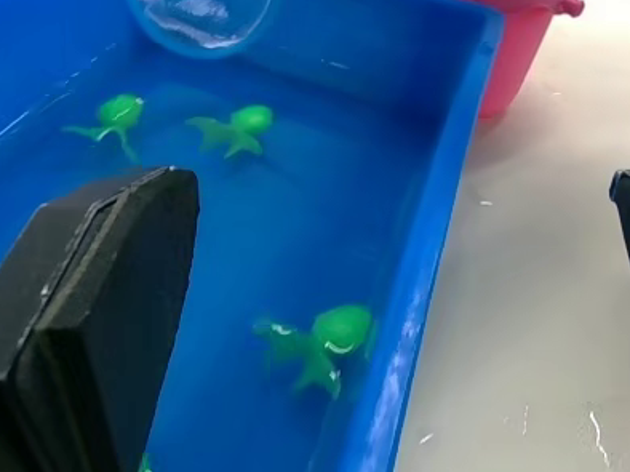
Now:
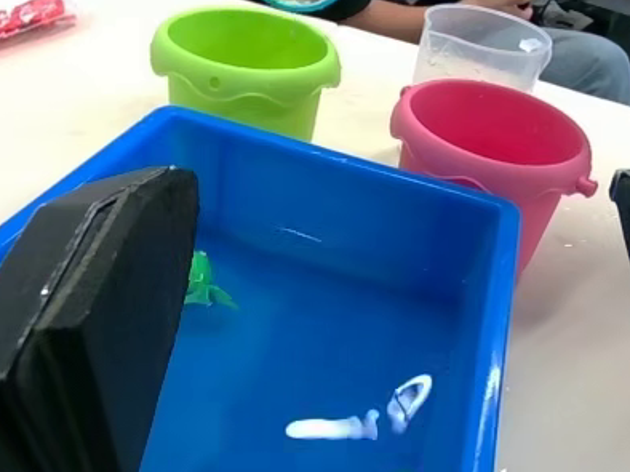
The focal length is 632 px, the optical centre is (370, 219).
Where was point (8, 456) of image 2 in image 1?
on the gripper
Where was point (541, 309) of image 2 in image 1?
[524, 142]
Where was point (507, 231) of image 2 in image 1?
[490, 30]
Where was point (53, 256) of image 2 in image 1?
on the gripper
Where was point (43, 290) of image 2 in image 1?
on the gripper
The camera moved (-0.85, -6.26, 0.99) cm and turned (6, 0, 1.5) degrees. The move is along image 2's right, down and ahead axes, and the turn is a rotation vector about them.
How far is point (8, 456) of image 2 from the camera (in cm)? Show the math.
Same point in image 1: it moves with the camera, so can't triangulate
Depth: about 5.8 cm
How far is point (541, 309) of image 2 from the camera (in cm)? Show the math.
Same point in image 1: (524, 142)
Lens distortion: small
Corrected for the turn = (524, 142) rotated by (-6, 0, -1.5) degrees = (522, 205)
Parallax in y = 205 - 309 = -104 px
Pixels from centre = 205 - 219 = -14 px
Depth = (focal length * move down - pixels from centre * move ahead) / parallax = (632 * (-6.26) - (-14) * 0.99) / (-104) = (-3956.32 - (-13.86)) / (-104) = -3942.46 / (-104) = 37.9 cm
